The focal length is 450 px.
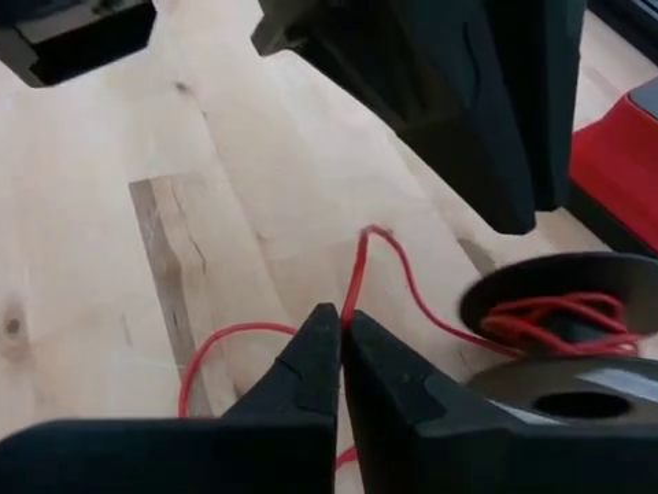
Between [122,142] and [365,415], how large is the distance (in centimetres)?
18.1

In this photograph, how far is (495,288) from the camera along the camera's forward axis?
0.474 ft

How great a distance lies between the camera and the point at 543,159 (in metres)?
0.111

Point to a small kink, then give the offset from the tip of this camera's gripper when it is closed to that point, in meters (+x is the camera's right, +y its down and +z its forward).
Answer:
(372, 231), offset (0.016, -0.026, 0.092)

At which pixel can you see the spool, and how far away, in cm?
(570,331), 13.2 cm

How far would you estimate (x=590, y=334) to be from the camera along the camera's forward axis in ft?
0.430

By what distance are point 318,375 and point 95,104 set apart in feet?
0.675

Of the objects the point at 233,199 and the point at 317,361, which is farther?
the point at 233,199

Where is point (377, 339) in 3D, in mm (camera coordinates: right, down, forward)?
(9, 18, 86)

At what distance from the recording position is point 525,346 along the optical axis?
13.9cm

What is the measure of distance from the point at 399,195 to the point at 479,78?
12.2 cm

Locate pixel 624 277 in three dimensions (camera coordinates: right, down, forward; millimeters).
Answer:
(84, 9, 132)

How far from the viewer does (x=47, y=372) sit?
0.144 metres

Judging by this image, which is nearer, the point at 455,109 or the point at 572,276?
the point at 455,109

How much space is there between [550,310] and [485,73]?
0.076 meters

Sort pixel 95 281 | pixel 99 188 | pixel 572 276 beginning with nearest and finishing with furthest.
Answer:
1. pixel 572 276
2. pixel 95 281
3. pixel 99 188

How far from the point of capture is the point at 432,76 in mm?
91

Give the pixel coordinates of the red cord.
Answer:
(351,297)

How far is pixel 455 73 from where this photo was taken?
0.297 ft

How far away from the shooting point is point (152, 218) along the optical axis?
184mm
